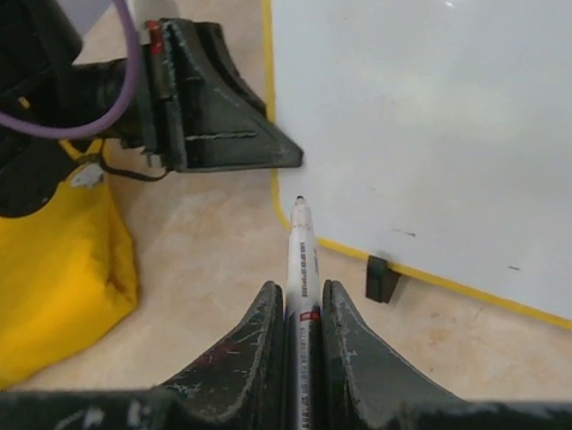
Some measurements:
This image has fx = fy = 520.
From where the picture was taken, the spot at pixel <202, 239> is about 45.6 cm away.
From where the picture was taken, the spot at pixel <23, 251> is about 45.8 cm away.
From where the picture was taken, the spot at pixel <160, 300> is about 44.3 cm away.
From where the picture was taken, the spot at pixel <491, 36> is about 25.0 cm away.
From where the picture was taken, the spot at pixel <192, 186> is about 49.1 cm away.
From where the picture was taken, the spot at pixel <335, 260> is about 39.3 cm away.
